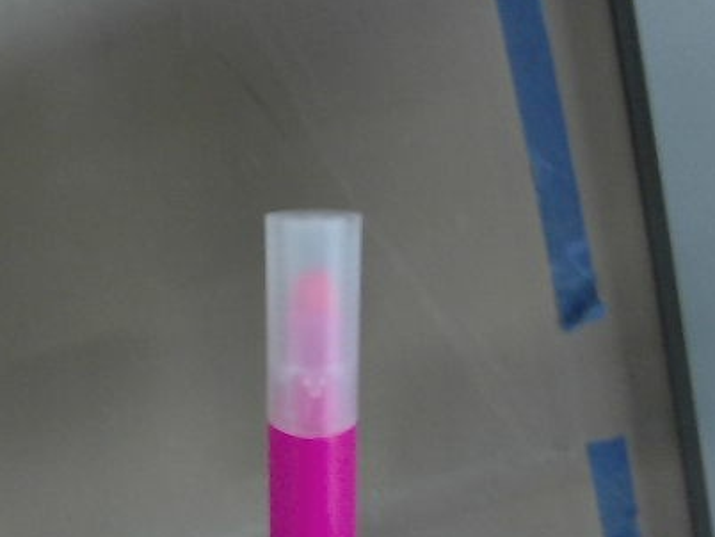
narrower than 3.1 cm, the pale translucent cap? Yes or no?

yes

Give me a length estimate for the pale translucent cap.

3.8 cm

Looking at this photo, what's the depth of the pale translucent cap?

13.8 cm

